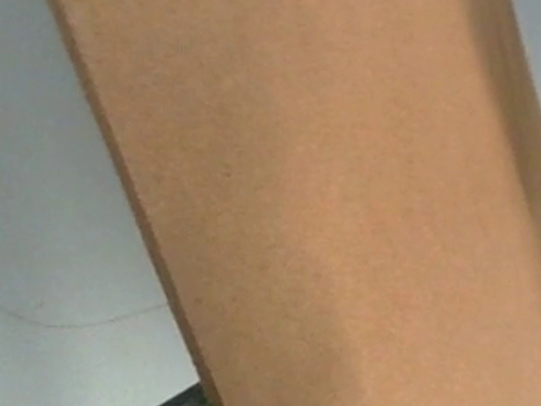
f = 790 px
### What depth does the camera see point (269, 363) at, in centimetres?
12.3 cm

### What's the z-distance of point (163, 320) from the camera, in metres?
0.298 m

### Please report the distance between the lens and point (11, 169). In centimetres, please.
28.4 cm

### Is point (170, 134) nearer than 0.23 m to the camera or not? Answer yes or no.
yes

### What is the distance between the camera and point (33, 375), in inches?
11.1 in

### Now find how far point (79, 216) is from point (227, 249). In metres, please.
0.178 m

